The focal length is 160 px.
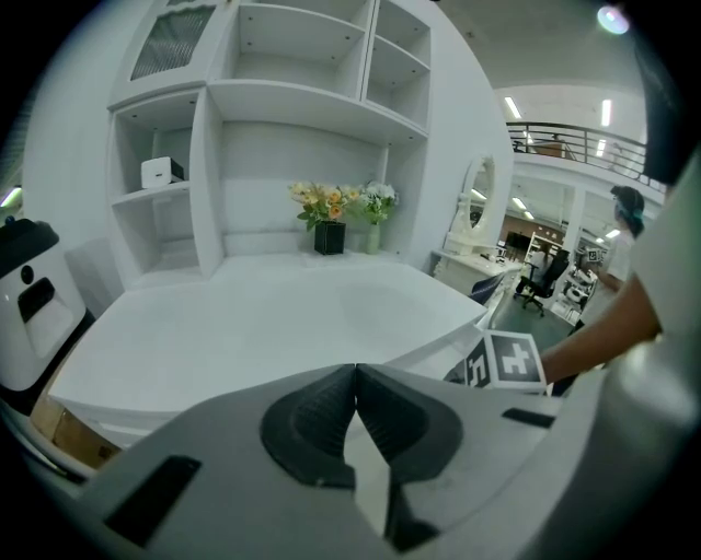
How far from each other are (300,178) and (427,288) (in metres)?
0.615

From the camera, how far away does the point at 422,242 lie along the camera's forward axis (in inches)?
40.14

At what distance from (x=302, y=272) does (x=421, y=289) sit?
1.159 ft

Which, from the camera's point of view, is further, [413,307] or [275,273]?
[275,273]

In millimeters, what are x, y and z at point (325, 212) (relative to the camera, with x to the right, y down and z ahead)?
(-75, -199, 459)

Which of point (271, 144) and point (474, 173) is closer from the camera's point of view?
point (271, 144)

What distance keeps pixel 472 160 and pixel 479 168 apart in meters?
0.083

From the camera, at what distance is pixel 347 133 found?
21.26 inches

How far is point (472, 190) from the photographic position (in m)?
1.040

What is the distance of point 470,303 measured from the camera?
1.376 ft

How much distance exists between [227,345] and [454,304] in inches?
19.85

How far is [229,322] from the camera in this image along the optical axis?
0.250 meters

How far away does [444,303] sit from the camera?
0.403 metres

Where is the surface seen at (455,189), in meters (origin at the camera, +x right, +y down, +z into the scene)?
(0.720, -0.635, 0.954)

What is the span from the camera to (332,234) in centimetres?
58.5

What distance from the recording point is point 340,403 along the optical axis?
0.083 metres

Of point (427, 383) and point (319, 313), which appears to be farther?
point (319, 313)

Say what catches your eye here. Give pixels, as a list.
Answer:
- flower vase [329, 219]
